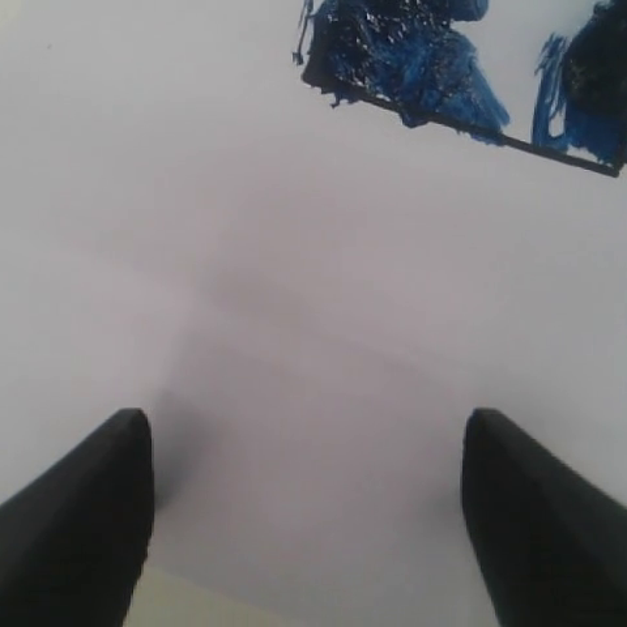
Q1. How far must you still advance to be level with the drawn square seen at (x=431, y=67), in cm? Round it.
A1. 7 centimetres

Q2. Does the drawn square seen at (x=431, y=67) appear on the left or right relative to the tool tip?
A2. right

